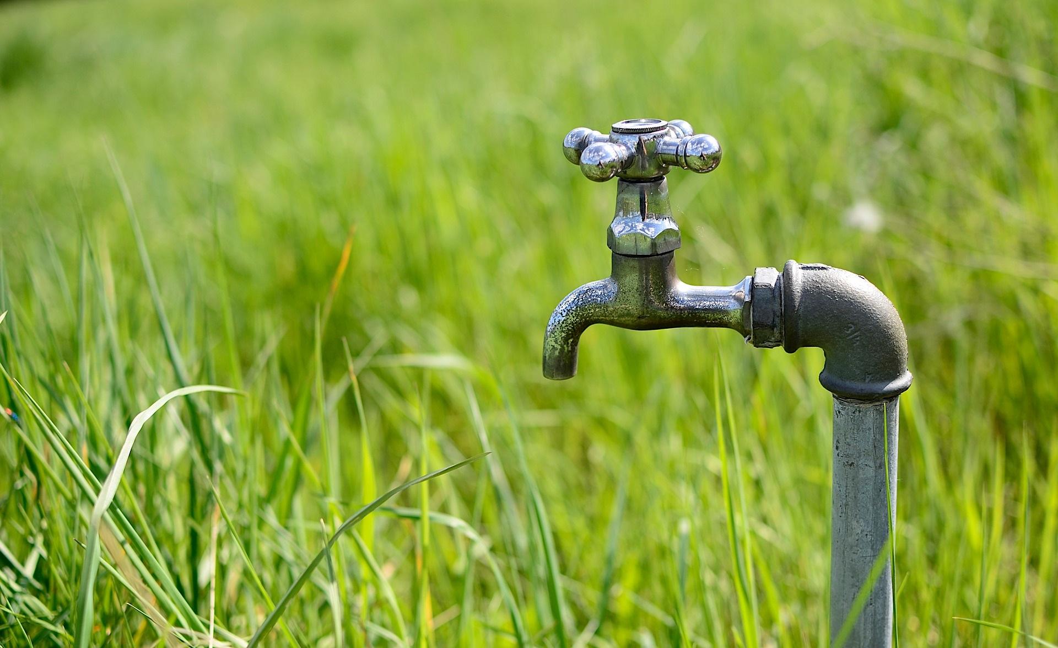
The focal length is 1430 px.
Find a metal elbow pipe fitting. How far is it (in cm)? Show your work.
Pixel: (834, 326)
Edges: (755, 273), (910, 379)
Span in pixels = √((910 − 755)² + (379 − 273)²) = 188 px
True span ≈ 6.2 cm
Depth = focal length × true span ÷ span in pixels = 1430 × 6.2 ÷ 188 = 47.2 cm
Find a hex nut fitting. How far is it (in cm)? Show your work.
Pixel: (766, 308)
Edges: (766, 347), (767, 268)
Span in pixels = √((767 − 766)² + (347 − 268)²) = 79 px
True span ≈ 2.7 cm
Depth = focal length × true span ÷ span in pixels = 1430 × 2.7 ÷ 79 = 48.9 cm
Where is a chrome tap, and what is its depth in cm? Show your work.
Pixel: (641, 241)
Edges: (571, 377), (654, 121)
Span in pixels = √((654 − 571)² + (377 − 121)²) = 269 px
True span ≈ 9.3 cm
Depth = focal length × true span ÷ span in pixels = 1430 × 9.3 ÷ 269 = 49.4 cm
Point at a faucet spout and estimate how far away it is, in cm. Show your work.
Pixel: (639, 307)
Edges: (548, 326), (749, 284)
Span in pixels = √((749 − 548)² + (326 − 284)²) = 205 px
True span ≈ 7.3 cm
Depth = focal length × true span ÷ span in pixels = 1430 × 7.3 ÷ 205 = 50.9 cm
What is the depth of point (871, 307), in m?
0.474
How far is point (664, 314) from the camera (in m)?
0.506
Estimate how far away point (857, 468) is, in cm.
48.0
